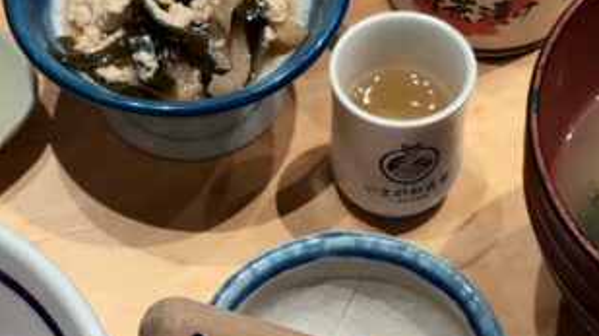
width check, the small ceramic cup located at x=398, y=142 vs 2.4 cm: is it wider yep
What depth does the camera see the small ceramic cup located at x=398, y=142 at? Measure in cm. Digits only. 53.2
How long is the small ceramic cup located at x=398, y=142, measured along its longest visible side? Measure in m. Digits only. 0.063
